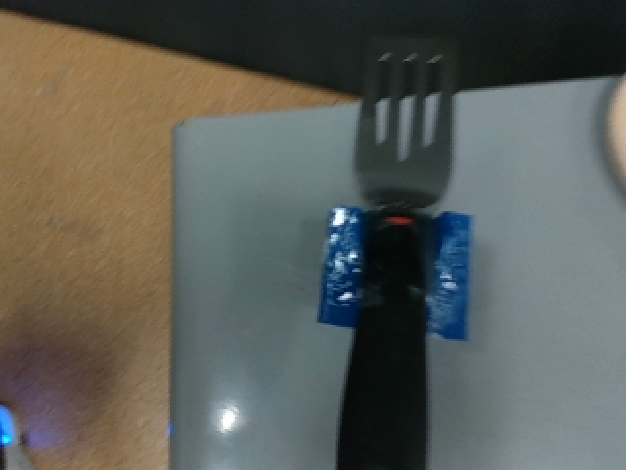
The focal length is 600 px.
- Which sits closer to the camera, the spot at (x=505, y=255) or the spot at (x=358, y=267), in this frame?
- The spot at (x=358, y=267).
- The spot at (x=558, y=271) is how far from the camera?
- Around 23.8 cm.
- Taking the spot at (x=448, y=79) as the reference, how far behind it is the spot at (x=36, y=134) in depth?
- Around 29.2 cm.
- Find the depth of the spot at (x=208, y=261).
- Around 25.1 cm.
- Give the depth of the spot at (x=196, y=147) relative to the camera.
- Around 27.1 cm.
